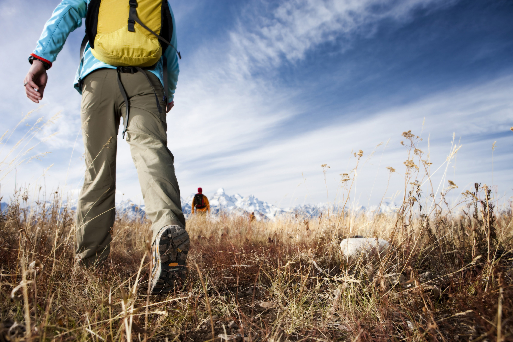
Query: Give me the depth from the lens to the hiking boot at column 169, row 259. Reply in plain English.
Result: Maybe 1.1 m.
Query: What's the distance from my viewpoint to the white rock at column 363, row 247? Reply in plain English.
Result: I'd say 1.5 m.
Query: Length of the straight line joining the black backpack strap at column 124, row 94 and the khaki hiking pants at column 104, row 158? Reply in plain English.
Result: Straight line: 0.3 m.
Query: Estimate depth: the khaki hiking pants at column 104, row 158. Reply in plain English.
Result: The camera is 1.5 m from the khaki hiking pants at column 104, row 158.
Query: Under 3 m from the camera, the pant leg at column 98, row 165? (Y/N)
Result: Y
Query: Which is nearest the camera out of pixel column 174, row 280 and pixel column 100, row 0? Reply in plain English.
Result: Pretty sure it's pixel column 174, row 280.
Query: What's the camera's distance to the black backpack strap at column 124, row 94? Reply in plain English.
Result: Depth: 1.4 m.
